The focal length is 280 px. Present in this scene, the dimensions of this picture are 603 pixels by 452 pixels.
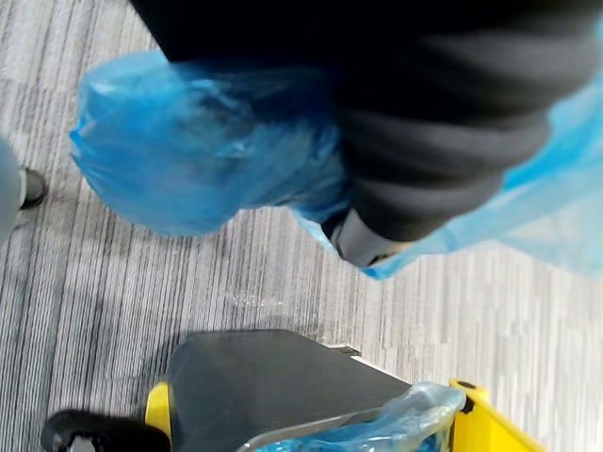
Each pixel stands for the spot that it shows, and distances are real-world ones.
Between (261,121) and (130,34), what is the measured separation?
1.920ft

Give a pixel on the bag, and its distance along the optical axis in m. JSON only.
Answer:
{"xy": [197, 140], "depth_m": 0.080}

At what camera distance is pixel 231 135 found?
0.081 m

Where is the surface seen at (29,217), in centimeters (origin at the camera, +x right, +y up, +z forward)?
(-41.5, 2.5, 42.0)

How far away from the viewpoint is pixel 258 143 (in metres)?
0.084

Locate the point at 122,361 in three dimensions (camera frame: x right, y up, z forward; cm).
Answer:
(-30.8, -20.8, 47.0)

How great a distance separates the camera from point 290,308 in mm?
627

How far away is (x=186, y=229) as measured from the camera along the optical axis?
0.107 m

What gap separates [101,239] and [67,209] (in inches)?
2.51

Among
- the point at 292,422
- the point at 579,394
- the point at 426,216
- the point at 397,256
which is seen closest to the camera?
the point at 426,216

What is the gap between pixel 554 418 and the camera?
4.211ft

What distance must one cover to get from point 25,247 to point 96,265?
9.1 centimetres

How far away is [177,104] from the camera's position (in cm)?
7.3

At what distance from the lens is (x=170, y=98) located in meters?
0.073

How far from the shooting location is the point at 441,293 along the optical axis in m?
0.905

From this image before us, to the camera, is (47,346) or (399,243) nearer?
(399,243)

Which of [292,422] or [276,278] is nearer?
[292,422]

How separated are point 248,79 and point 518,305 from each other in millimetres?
1401
